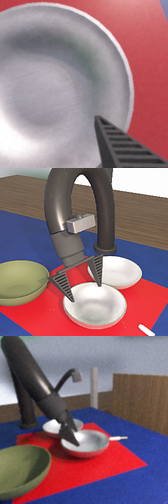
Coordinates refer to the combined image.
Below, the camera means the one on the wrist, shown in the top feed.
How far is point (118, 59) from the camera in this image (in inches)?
7.95

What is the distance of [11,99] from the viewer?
0.739 feet

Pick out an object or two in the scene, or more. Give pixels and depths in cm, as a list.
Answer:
- bowl (40,94): 22.7 cm

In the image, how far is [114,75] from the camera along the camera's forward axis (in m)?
0.211

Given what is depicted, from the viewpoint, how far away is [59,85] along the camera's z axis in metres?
0.228

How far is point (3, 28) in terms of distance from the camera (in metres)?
0.209
